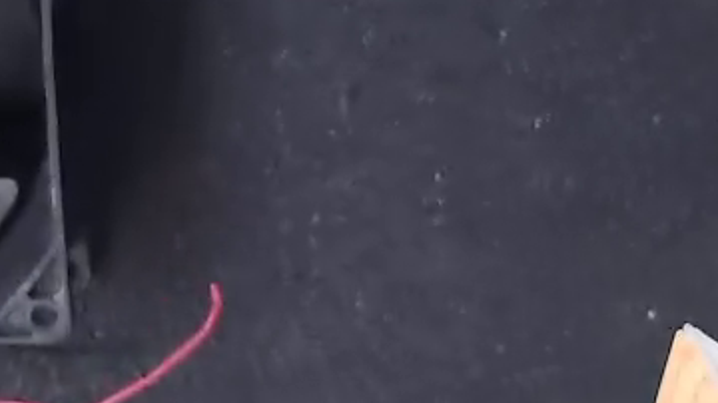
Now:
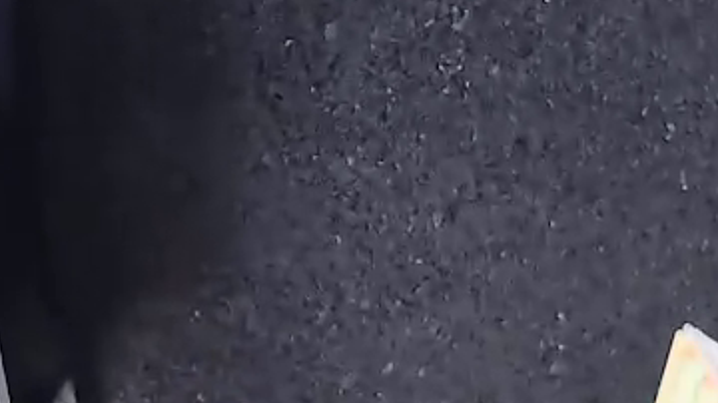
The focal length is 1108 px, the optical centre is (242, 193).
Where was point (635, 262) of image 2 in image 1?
[493, 127]
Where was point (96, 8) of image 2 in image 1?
out of view
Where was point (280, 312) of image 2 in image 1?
[238, 169]
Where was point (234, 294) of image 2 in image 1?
[205, 156]
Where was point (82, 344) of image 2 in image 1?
[93, 201]
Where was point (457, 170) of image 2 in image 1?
[359, 59]
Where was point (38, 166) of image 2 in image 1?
[67, 63]
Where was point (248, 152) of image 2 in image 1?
[214, 49]
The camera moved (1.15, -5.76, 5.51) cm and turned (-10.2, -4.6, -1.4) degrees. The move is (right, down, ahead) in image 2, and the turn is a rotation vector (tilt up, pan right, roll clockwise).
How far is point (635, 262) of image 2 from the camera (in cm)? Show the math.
Match in image 1: (493, 127)
Lens distortion: too large to triangulate
Depth by eye ≈ 14.4 cm
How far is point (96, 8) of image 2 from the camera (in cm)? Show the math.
Match in image 1: out of view, so can't triangulate
Depth by eye ≈ 13.6 cm
